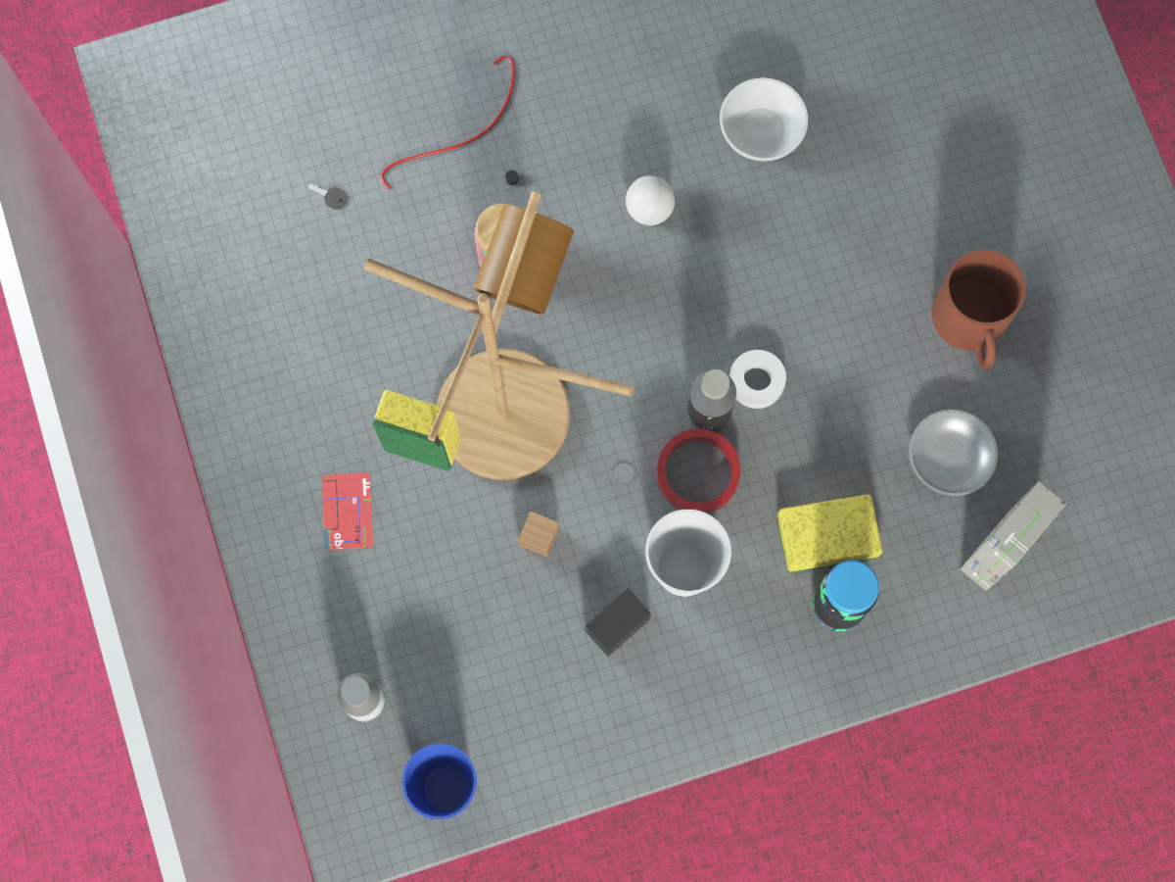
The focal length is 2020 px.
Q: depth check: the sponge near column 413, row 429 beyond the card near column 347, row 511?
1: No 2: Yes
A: 1
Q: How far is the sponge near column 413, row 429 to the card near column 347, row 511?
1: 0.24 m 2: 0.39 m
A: 2
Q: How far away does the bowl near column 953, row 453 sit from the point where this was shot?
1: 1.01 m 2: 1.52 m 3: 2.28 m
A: 3
